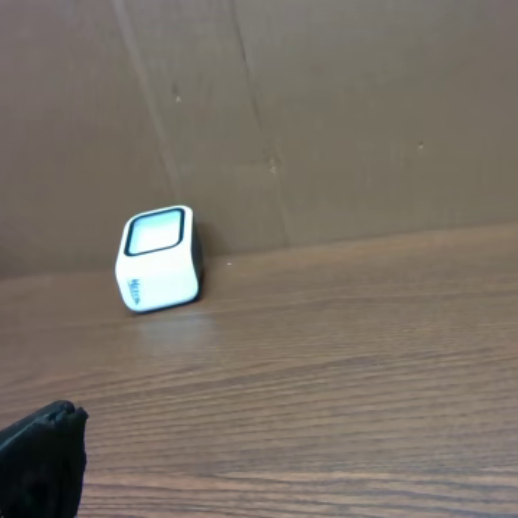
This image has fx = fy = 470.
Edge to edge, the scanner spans 9.4 cm.
